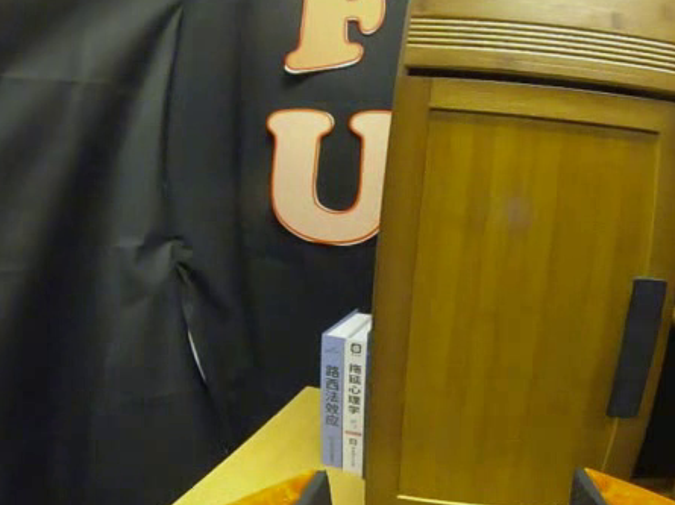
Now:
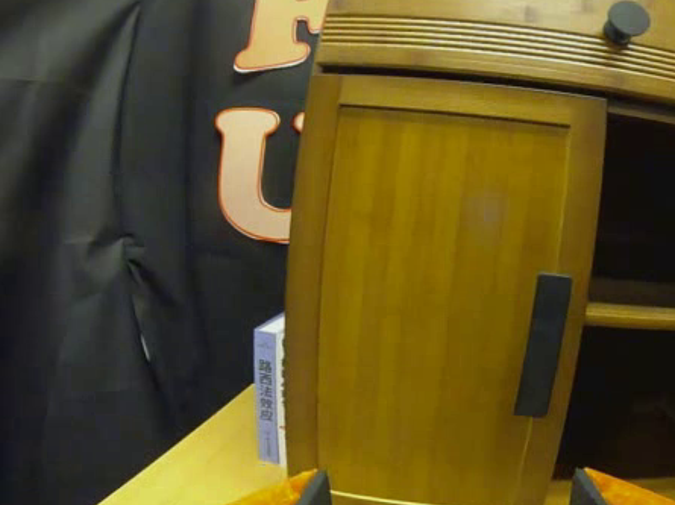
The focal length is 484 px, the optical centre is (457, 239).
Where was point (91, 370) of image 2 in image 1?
[139, 375]
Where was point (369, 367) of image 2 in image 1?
[459, 373]
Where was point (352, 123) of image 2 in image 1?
[444, 127]
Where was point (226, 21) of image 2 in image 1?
[273, 22]
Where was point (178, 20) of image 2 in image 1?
[222, 20]
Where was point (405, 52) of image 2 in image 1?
[495, 56]
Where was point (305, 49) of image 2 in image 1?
[358, 49]
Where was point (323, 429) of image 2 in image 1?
[408, 435]
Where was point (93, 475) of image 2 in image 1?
[140, 484]
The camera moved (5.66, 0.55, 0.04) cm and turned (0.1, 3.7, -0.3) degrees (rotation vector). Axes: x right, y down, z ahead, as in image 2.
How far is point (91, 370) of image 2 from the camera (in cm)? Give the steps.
Match in image 1: (139, 375)
Lens distortion: too large to triangulate
Depth by eye: about 79.8 cm
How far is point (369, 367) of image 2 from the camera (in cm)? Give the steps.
Match in image 1: (459, 373)
Lens distortion: too large to triangulate
Depth by eye: about 44.3 cm
